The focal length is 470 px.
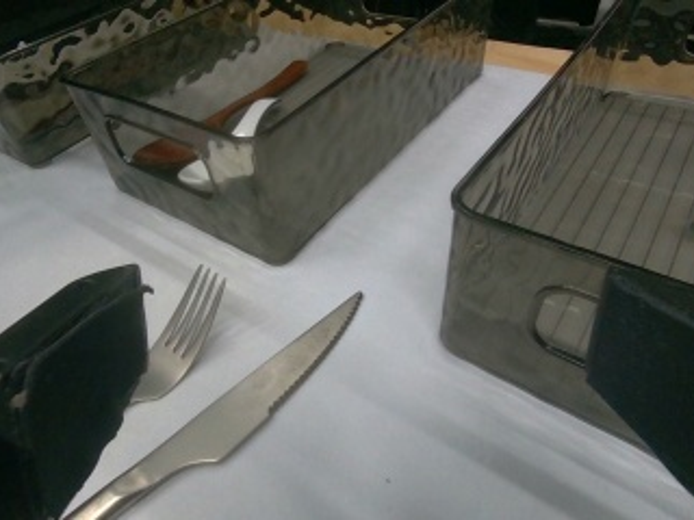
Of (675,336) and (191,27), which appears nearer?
(675,336)

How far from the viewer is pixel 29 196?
30.4 cm

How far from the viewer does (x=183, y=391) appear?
195 millimetres

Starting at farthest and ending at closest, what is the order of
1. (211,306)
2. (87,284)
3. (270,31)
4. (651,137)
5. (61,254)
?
1. (270,31)
2. (651,137)
3. (61,254)
4. (211,306)
5. (87,284)

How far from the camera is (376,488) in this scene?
0.540 feet

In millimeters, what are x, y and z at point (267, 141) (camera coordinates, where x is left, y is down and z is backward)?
(33, -49, -193)

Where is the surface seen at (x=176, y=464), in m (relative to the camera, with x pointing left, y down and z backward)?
(0.064, 0.076, -0.171)

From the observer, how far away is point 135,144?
259 millimetres

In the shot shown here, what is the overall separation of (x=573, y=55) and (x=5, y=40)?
1.524 feet

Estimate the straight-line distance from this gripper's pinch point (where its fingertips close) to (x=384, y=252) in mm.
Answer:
135

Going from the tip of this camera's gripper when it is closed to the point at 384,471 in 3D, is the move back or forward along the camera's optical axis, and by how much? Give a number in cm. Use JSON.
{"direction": "forward", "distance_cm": 5.6}

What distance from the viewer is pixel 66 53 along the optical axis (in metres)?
0.314

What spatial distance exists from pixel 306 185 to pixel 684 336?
181 mm

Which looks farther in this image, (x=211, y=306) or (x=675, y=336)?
(x=211, y=306)

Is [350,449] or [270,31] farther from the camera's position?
[270,31]

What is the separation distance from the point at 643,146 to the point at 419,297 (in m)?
0.180

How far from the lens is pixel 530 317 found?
0.159 metres

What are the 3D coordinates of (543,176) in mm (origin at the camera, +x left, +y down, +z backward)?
(-107, -46, -264)

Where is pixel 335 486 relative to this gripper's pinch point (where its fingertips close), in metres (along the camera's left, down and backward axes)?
(0.006, 0.073, -0.053)

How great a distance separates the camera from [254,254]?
0.811 ft

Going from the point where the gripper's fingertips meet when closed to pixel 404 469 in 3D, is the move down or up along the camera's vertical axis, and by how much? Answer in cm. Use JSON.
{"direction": "down", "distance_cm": 6.8}

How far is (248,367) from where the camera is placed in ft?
0.663

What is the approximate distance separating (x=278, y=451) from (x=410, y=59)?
21.9 centimetres

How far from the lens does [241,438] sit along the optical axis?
177 millimetres

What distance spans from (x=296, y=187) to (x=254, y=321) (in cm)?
6.7

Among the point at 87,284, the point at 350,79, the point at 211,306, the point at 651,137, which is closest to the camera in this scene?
the point at 87,284

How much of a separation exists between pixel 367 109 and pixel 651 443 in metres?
0.208
